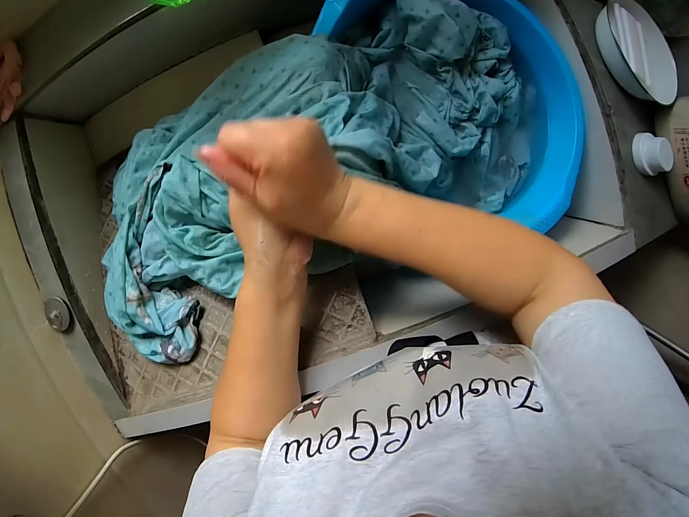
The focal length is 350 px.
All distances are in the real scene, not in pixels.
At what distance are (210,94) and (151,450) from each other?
0.530 meters

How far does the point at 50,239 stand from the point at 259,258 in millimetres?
296

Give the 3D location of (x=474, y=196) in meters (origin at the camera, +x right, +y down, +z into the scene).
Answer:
(0.188, -0.090, 0.469)

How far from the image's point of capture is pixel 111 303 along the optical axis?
340 millimetres

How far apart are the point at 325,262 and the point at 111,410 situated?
0.342 metres

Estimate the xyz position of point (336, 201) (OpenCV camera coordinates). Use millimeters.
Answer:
(-5, -41, 248)

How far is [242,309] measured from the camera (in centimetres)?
28.3

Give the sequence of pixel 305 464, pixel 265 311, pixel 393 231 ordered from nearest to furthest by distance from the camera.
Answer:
pixel 305 464 < pixel 393 231 < pixel 265 311

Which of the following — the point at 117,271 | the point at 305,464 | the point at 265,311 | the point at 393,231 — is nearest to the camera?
the point at 305,464

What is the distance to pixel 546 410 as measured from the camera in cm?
17.4

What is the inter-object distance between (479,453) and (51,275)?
461mm

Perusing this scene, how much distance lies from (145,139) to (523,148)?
513 millimetres

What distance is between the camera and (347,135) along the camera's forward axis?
29.6cm

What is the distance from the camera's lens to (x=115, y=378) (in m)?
0.354

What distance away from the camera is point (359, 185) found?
26.1 cm

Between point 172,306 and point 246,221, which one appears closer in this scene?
point 246,221

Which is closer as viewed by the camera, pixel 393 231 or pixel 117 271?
pixel 393 231

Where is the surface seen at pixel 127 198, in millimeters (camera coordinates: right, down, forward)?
(-259, -78, 354)

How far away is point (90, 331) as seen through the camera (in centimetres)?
34.1

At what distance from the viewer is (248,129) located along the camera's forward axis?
0.691 ft

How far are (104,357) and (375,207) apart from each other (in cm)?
37.9

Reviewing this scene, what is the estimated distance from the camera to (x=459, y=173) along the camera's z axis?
0.458 meters
